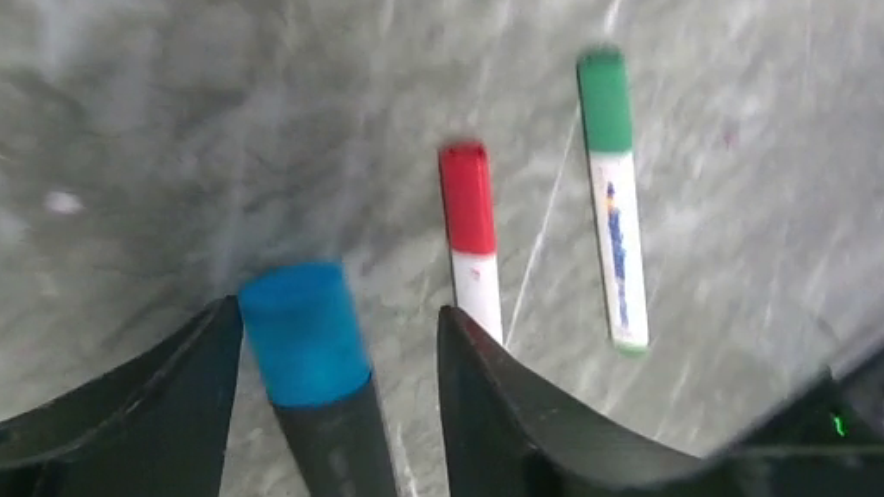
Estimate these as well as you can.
Question: Cutting the photo along a vertical line between the green cap at pixel <601, 71> and the red cap at pixel <463, 161>, which half, left or right, would the green cap at pixel <601, 71> end up in?
Answer: right

Question: If a crop box centered on the green cap at pixel <601, 71> were slid until it was centered on the blue cap at pixel <297, 308>, would it slide right or left?
Answer: left

Question: If a robot misplaced the red cap at pixel <463, 161> onto the blue cap at pixel <297, 308>'s location, which direction in the image fixes it, right or left?
Answer: right

